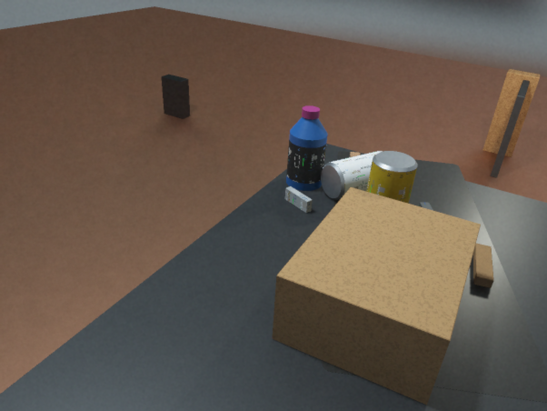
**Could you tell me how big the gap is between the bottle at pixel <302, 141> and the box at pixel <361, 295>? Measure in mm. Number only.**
159

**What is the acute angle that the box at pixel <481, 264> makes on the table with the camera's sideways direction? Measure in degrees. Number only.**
70

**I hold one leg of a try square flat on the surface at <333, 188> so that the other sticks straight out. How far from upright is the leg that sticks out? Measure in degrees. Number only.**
90

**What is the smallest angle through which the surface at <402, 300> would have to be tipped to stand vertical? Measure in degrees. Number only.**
90

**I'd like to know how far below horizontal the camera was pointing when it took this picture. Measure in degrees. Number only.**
31

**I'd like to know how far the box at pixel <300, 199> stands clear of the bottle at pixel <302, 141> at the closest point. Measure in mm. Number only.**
32

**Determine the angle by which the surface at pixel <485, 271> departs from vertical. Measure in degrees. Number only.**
90

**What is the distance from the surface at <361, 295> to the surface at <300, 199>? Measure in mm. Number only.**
330

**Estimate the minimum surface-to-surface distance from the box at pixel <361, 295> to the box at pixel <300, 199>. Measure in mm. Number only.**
92

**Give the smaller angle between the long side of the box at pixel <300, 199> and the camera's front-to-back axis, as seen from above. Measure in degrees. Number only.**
41

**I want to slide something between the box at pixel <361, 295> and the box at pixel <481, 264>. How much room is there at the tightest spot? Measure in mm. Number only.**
16

